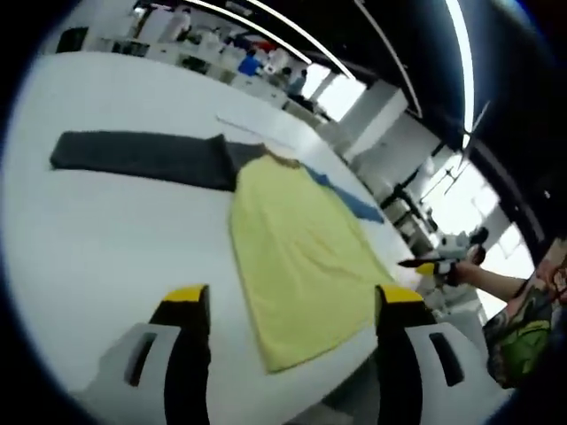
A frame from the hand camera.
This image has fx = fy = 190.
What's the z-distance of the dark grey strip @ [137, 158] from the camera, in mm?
186 mm
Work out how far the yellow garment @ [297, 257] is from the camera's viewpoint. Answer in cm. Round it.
25 cm
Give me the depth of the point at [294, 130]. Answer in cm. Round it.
84 cm
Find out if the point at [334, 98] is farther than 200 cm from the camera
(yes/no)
yes
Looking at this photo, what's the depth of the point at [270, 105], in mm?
1002 mm
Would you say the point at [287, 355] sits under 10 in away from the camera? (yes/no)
yes
